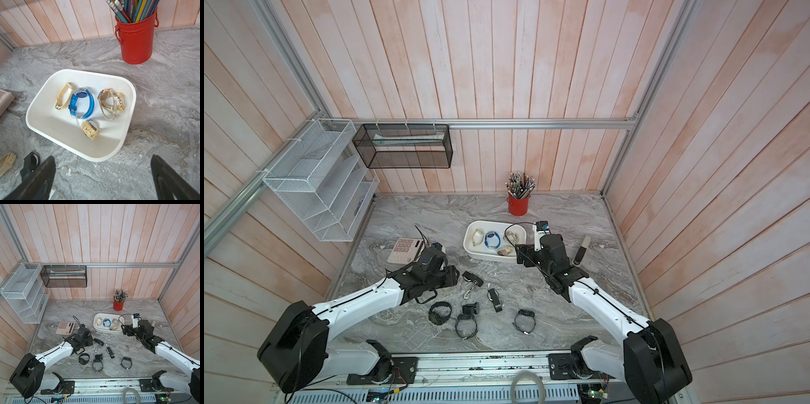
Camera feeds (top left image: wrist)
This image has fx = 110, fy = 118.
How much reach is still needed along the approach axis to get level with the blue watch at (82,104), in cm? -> 22.0
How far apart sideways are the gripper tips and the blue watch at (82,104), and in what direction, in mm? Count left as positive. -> 66
